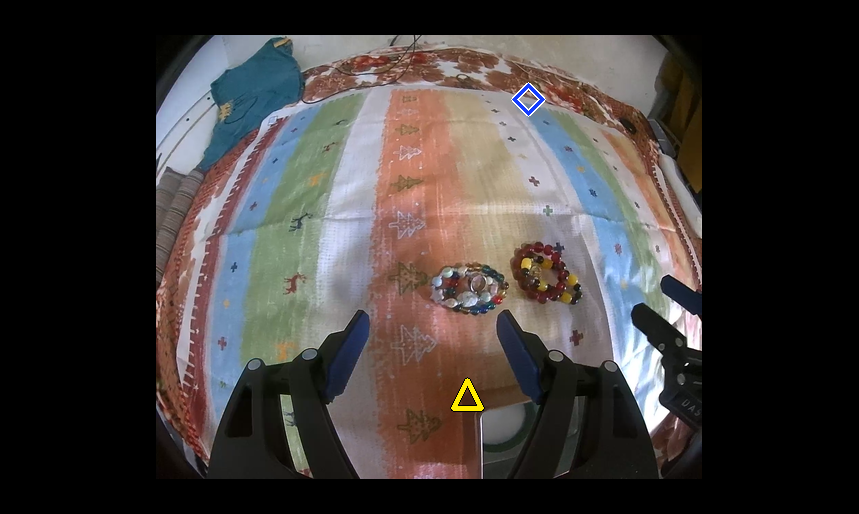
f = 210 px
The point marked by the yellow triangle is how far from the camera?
6.7 in
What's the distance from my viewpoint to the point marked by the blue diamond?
17.1 in
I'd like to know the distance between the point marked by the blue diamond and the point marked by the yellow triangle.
27.7 in
